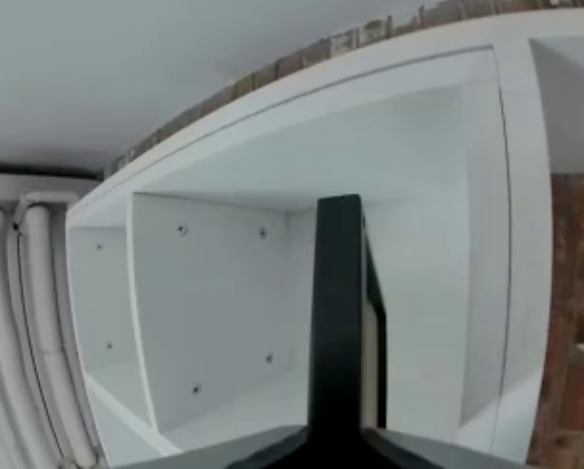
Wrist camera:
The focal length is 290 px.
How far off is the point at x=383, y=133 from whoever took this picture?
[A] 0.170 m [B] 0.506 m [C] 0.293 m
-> [A]
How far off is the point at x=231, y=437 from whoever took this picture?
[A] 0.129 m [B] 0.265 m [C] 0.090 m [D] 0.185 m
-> [B]
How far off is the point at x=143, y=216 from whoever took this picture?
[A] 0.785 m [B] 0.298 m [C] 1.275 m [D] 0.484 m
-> [B]
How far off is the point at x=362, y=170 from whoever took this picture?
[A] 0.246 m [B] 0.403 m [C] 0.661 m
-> [A]
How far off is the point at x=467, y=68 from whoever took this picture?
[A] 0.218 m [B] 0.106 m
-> [B]
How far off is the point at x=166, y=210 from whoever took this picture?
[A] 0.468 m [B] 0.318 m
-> [B]
